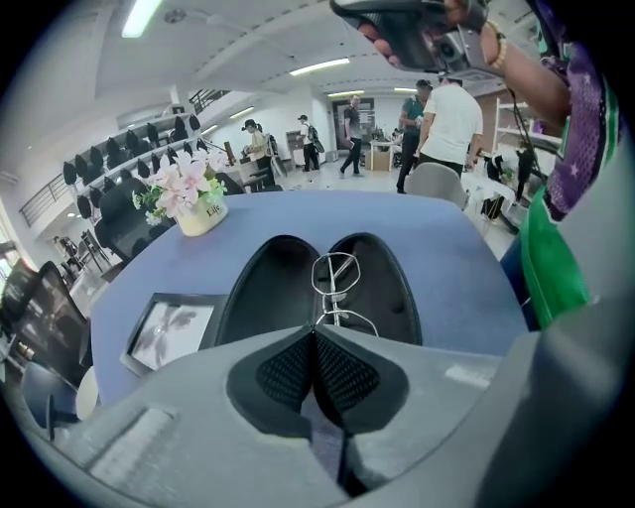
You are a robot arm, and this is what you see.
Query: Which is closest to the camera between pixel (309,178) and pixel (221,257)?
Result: Pixel (309,178) and pixel (221,257) differ in depth, and the closer of them is pixel (221,257).
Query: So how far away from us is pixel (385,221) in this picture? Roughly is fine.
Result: The range from the camera to pixel (385,221) is 254 millimetres.
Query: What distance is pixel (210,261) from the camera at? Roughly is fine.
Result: Looking through the camera, pixel (210,261) is about 236 millimetres away.
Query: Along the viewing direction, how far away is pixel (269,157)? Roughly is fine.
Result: Pixel (269,157) sits 2412 millimetres from the camera.
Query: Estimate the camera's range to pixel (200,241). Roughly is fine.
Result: The z-distance from the camera to pixel (200,241) is 291 millimetres.
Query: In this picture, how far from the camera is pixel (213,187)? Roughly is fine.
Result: The camera sees pixel (213,187) at a depth of 276 millimetres.
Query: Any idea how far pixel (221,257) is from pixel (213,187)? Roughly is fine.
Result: Taking depth into account, pixel (221,257) and pixel (213,187) are 165 millimetres apart.
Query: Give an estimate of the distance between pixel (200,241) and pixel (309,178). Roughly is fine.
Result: Between pixel (200,241) and pixel (309,178), the distance is 3943 millimetres.
